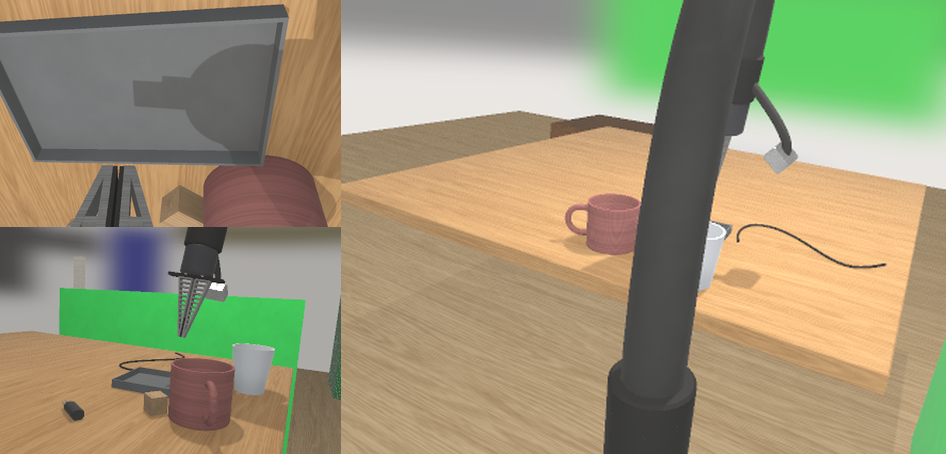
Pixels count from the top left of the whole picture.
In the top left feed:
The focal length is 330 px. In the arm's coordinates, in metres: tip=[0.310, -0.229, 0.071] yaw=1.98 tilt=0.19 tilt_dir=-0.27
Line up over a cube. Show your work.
Cube: at (182, 210)
Where the gripper would land: (146, 56)
Error right in the picture ≈ 0.034 m
Error up in the picture ≈ -0.128 m
Picture right, in the arm's axes = (cos(yaw), sin(yaw)) = (cos(1.98), sin(1.98)) = (-0.398, 0.917)
Picture up, in the arm's axes = (-sin(yaw), cos(yaw)) = (-0.917, -0.398)
Move = error right · picture right + error up · picture up = 0.034 · (-0.398, 0.917) + (-0.128) · (-0.917, -0.398) = (0.104, 0.082) m
New position = tip + move = (0.310, -0.229) + (0.104, 0.082) = (0.414, -0.147) m
Length of the move = √(0.104² + 0.082²) = 0.132 m
Lined up before the move (within 0.02 m)? 0.132 ≥ 0.02, so no
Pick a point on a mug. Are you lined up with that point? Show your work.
Mug: at (267, 226)
Where the gripper would land: (146, 56)
Error right in the picture ≈ 0.083 m
Error up in the picture ≈ -0.080 m
Picture right, in the arm's axes = (cos(yaw), sin(yaw)) = (cos(1.98), sin(1.98)) = (-0.398, 0.917)
Picture up, in the arm's axes = (-sin(yaw), cos(yaw)) = (-0.917, -0.398)
Move = error right · picture right + error up · picture up = 0.083 · (-0.398, 0.917) + (-0.080) · (-0.917, -0.398) = (0.040, 0.108) m
New position = tip + move = (0.310, -0.229) + (0.040, 0.108) = (0.350, -0.121) m
Length of the move = √(0.040² + 0.108²) = 0.115 m
Lined up (within 0.02 m)? 0.115 ≥ 0.02, so no
